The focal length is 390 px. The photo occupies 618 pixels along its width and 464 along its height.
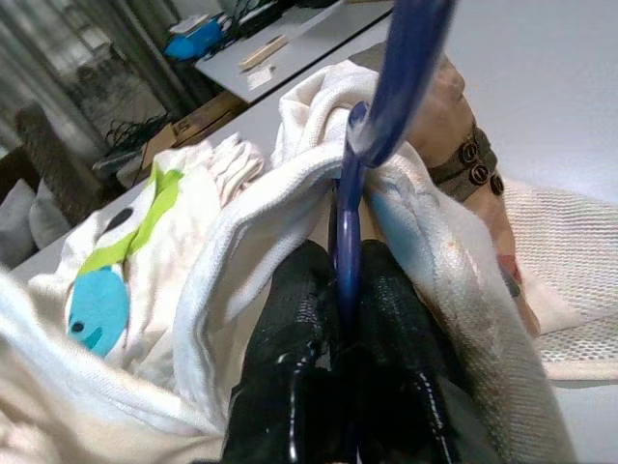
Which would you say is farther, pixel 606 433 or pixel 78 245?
pixel 78 245

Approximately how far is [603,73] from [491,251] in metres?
0.365

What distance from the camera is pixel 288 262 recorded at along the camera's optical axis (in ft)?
0.276

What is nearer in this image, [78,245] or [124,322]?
[124,322]

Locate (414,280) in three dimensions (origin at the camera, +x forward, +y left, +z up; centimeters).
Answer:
(7.7, -2.1, -1.0)

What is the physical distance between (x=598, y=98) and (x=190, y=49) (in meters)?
1.278

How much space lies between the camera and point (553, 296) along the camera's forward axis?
21.7cm

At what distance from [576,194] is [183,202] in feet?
1.163

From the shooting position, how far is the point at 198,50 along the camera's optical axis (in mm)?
1310

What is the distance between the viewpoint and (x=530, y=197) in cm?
27.1

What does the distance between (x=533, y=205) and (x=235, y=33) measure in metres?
1.233

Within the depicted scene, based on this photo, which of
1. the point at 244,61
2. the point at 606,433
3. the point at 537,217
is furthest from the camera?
the point at 244,61

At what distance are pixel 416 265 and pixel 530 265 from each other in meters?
0.198

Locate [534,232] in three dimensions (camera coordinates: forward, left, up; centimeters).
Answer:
(25.2, -14.8, -0.3)

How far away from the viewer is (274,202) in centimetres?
8.0

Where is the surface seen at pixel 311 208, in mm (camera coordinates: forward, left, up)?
(88, -1, 5)

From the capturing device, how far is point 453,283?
0.070 meters

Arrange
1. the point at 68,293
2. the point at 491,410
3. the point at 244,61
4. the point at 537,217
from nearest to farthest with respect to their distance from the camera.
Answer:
1. the point at 491,410
2. the point at 537,217
3. the point at 68,293
4. the point at 244,61

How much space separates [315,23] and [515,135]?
2.462ft

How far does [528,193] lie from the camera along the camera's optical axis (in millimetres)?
274

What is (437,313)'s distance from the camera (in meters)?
0.071

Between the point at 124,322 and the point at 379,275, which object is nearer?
the point at 379,275

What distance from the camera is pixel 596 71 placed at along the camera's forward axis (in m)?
0.340
